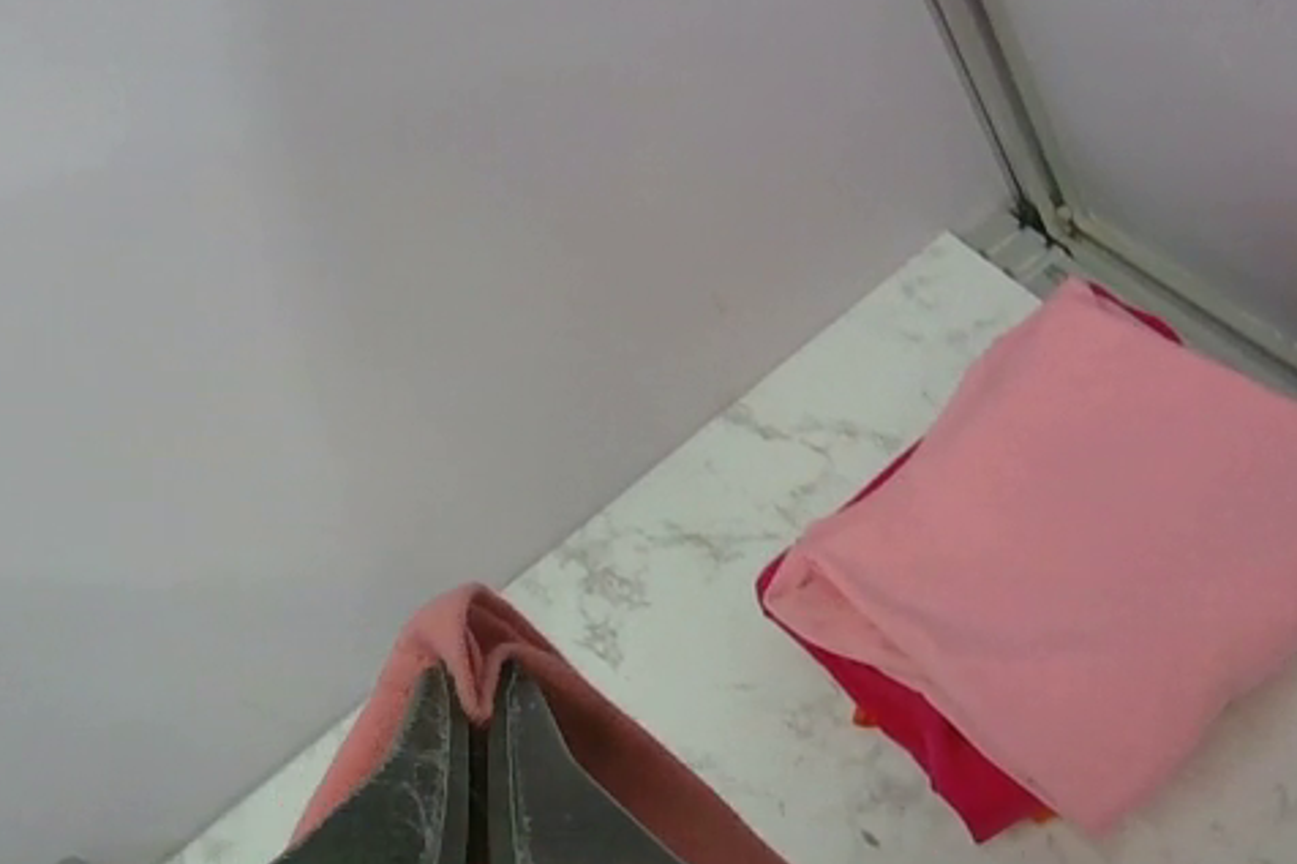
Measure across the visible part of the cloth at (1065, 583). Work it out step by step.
Real span ≈ 21.0 cm
Opposite edges: (940, 709), (1262, 387)
Span in pixels = √((1262 - 940)² + (709 - 387)²) = 455 px
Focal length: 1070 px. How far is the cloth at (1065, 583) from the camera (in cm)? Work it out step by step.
Depth = focal length × real span / span in pixels = 1070 × 21.0 / 455 = 49.4 cm
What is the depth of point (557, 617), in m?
0.822
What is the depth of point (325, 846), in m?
0.087
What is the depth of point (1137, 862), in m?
0.499
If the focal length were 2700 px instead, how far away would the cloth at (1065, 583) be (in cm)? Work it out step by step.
Depth = focal length × real span / span in pixels = 2700 × 21.0 / 455 = 124.6 cm
